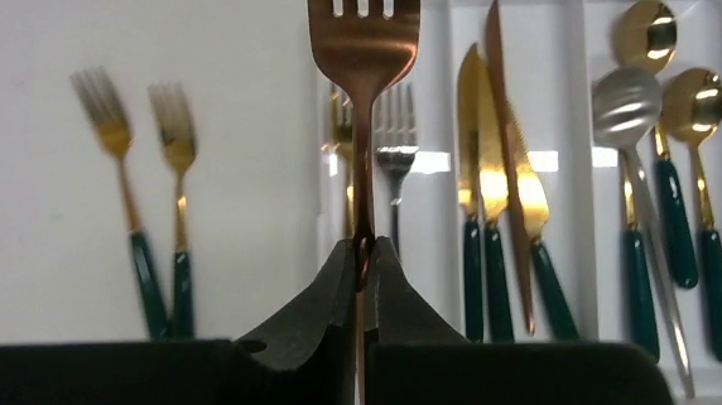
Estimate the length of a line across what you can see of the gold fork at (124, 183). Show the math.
True size ≈ 17.9 cm
Opposite edges: (90, 70), (168, 324)
Apparent size = sqrt((168 - 90)^2 + (324 - 70)^2) = 266 px
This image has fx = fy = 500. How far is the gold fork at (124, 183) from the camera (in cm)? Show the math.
Depth = focal length * true size / apparent size = 500 * 17.9 / 266 = 33.6 cm
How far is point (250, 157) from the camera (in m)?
0.331
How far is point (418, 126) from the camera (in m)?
0.325
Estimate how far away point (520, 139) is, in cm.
31.9
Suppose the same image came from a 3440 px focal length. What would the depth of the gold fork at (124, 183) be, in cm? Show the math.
Depth = focal length * true size / apparent size = 3440 * 17.9 / 266 = 231.5 cm
